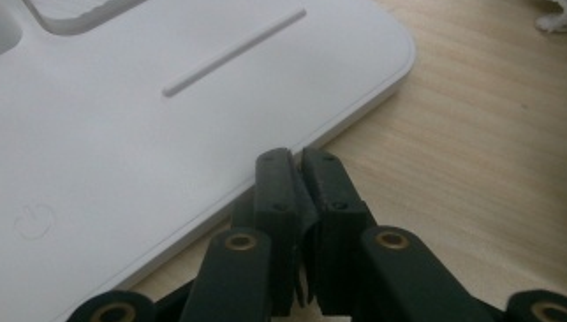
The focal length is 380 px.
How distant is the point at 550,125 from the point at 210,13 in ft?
0.379

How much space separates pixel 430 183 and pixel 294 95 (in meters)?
0.052

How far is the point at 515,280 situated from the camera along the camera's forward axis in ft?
0.353

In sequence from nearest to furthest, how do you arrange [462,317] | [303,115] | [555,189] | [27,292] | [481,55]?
1. [462,317]
2. [27,292]
3. [303,115]
4. [555,189]
5. [481,55]

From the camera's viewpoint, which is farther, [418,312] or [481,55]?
[481,55]

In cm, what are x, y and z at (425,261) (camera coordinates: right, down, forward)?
(2.2, 1.6, 6.1)

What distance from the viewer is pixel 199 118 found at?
3.69 inches

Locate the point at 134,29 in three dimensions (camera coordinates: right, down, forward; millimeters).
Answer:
(-43, -38, 106)

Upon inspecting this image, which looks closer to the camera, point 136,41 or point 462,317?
point 462,317

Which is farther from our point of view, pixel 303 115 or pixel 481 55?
pixel 481 55

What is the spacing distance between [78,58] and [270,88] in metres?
0.053

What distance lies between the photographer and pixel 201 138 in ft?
0.301

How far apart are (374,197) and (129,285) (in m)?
0.072

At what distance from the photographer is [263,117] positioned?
0.095m

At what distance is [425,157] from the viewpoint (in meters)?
0.124

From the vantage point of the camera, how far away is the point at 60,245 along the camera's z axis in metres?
0.080

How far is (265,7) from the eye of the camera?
11.4 cm

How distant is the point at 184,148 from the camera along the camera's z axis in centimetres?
9.0

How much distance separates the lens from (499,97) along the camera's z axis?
0.444ft

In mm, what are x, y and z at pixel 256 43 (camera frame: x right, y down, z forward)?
(-8, -33, 105)

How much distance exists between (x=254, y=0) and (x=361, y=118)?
0.051m

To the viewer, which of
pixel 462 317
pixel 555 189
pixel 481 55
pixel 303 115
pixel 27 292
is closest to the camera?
pixel 462 317
